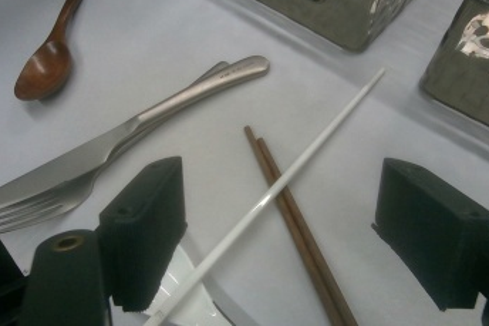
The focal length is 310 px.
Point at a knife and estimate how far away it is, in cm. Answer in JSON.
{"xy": [94, 154], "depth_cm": 20.8}
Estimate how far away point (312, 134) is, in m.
0.211
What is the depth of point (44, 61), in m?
0.249
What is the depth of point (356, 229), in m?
0.182
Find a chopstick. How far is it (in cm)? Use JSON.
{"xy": [340, 305], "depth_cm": 16.5}
